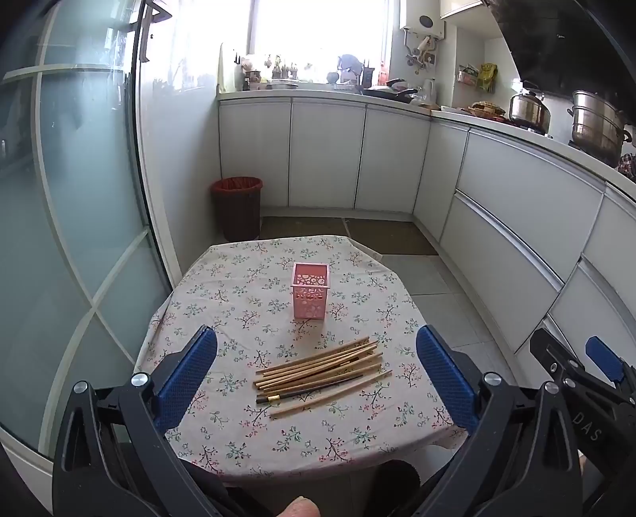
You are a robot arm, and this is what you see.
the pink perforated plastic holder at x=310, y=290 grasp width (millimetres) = 69
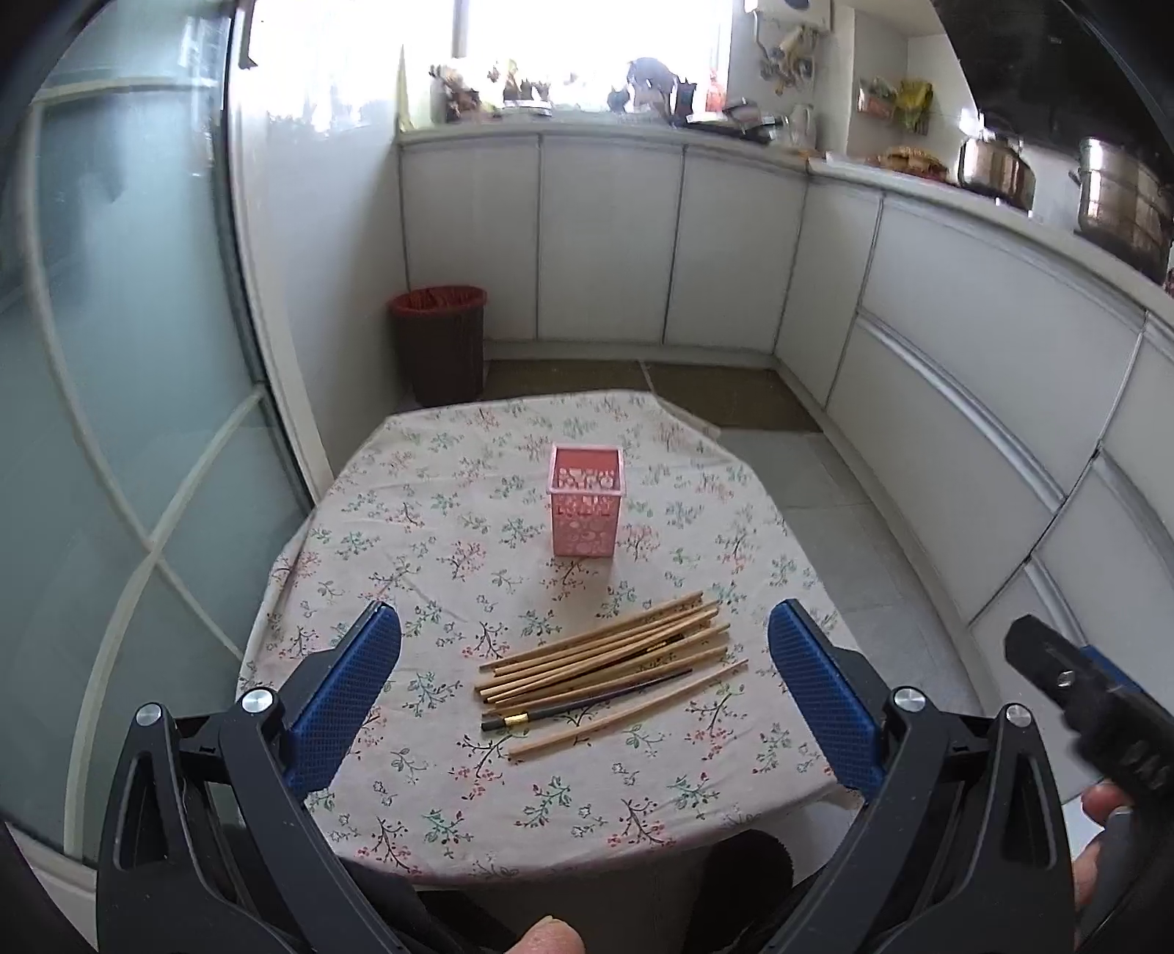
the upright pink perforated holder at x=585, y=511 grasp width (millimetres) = 69
